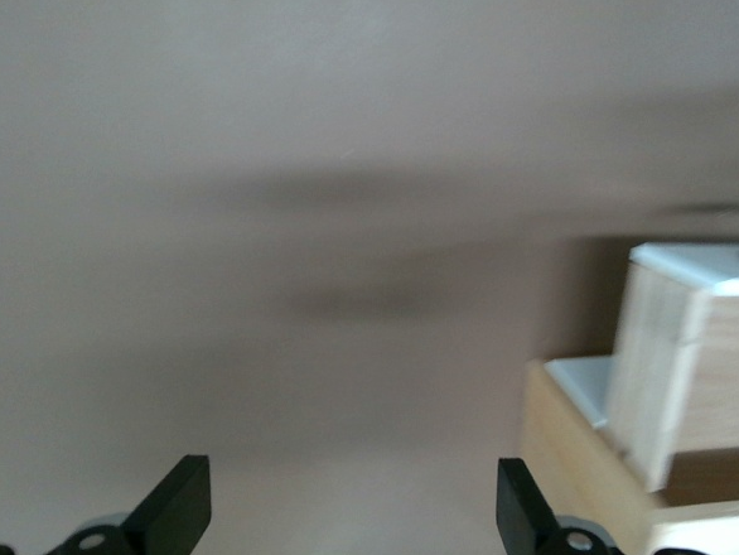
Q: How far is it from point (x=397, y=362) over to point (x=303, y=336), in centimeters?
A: Straight line: 9.4 cm.
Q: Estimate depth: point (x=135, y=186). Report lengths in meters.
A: Maybe 0.393 m.
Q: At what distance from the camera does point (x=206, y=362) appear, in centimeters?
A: 44.9 cm, roughly.
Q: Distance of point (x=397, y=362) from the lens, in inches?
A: 18.4 in from the camera.
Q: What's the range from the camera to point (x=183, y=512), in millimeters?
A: Its depth is about 133 mm.
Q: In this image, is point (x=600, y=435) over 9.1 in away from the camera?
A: Yes
